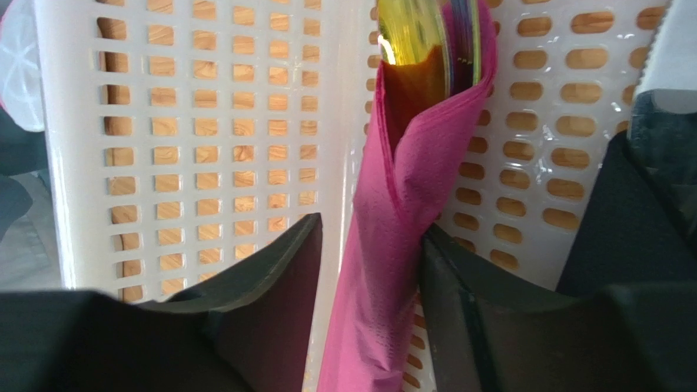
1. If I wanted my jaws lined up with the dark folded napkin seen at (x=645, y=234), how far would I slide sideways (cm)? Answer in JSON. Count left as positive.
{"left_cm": -6.9}
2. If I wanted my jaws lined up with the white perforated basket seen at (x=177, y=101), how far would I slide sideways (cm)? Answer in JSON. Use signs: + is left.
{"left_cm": 7.0}
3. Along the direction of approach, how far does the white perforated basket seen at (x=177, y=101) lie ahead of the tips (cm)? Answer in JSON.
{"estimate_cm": 2.7}
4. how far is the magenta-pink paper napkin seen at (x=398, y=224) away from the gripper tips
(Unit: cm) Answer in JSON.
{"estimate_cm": 3.3}
